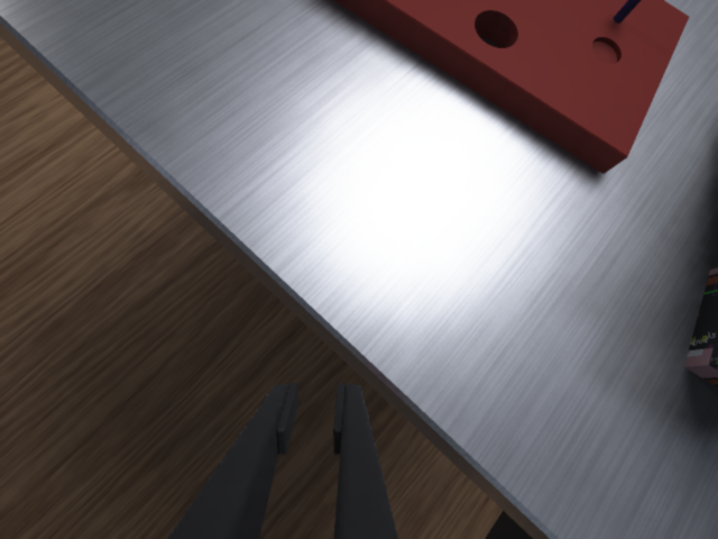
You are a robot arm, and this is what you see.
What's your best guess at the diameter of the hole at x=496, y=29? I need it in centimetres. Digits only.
2
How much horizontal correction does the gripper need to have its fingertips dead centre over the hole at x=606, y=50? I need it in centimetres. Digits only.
21
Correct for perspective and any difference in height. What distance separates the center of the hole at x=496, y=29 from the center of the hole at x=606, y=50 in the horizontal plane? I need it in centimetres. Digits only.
6
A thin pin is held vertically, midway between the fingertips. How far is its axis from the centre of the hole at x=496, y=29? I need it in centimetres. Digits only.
18
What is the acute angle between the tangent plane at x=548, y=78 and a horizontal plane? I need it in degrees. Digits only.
0
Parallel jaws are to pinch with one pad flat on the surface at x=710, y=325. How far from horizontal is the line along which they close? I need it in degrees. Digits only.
0
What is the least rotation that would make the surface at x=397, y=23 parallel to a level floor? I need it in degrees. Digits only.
90
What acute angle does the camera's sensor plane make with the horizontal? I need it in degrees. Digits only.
19
